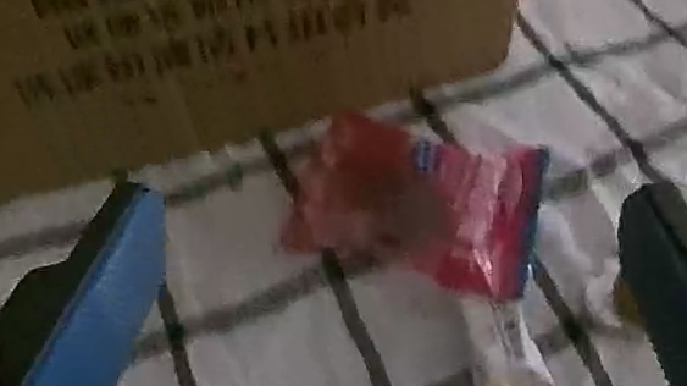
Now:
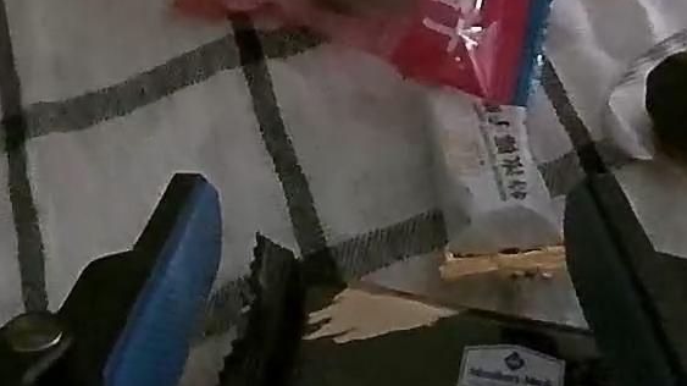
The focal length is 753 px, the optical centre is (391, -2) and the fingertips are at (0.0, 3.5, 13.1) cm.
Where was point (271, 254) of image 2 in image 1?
out of view
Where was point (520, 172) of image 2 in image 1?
[520, 343]
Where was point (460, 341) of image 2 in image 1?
out of view
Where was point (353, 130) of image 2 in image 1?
[409, 322]
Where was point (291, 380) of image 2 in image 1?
out of view
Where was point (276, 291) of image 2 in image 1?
out of view
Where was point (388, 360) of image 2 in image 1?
out of view
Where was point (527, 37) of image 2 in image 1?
[522, 254]
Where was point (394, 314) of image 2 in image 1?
out of view
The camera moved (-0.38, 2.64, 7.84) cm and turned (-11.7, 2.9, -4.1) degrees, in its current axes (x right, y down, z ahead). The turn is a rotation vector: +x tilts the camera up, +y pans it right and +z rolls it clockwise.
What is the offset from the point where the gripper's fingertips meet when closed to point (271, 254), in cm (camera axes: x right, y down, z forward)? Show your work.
In image 1: out of view, so can't triangulate
Depth by eye ≈ 12.7 cm
Right of the camera ≈ -2.1 cm
Down from the camera ≈ 4.5 cm
From the fingertips = (right, down, depth) - fingertips = (-2.1, 4.5, 12.7) - (0.0, 3.5, 13.1) = (-2.1, 1.0, -0.4) cm
If I closed now, would that point be between the fingertips? maybe
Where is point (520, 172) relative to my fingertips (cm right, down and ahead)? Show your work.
In image 1: (520, 343)
Lens distortion: too large to triangulate
Depth by eye ≈ 14.1 cm
Right of the camera ≈ 2.5 cm
Down from the camera ≈ 3.4 cm
From the fingertips = (right, down, depth) - fingertips = (2.5, 3.4, 14.1) - (0.0, 3.5, 13.1) = (2.5, -0.1, 1.0) cm
If I closed now, would that point be between the fingertips? maybe
